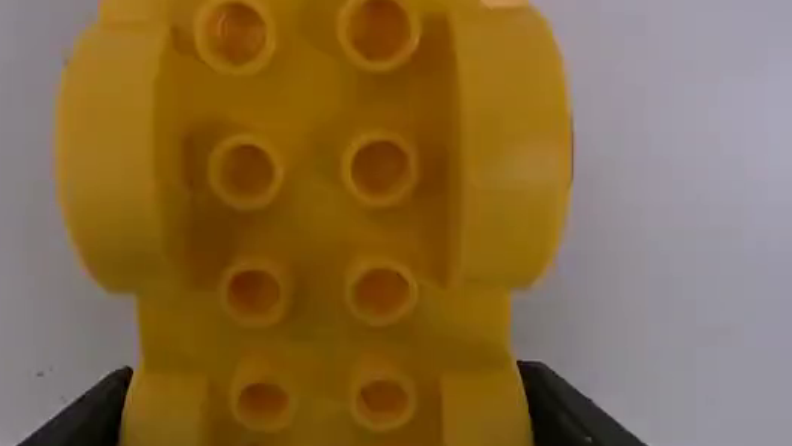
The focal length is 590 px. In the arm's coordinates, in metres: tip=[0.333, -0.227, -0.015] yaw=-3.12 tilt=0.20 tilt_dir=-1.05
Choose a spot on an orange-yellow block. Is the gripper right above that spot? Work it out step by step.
Orange-yellow block: pixel (315, 156)
Where the gripper would land: (328, 397)
Gap right in the picture ≈ 0.000 m
Gap up in the picture ≈ 0.043 m
Picture right, in the arm's axes = (cos(yaw), sin(yaw)) = (cos(-3.12), sin(-3.12)) = (-1.000, -0.022)
Picture up, in the arm's axes = (-sin(yaw), cos(yaw)) = (0.022, -1.000)
Move = gap right × picture right + gap up × picture up = 0.000 × (-1.000, -0.022) + 0.043 × (0.022, -1.000) = (0.001, -0.043) m
Goal = tip + move = (0.333, -0.227) + (0.001, -0.043) = (0.334, -0.270) m
Length of the move = √(0.001² + (-0.043)²) = 0.043 m
Lined up (within 0.02 m)? 0.043 ≥ 0.02, so no
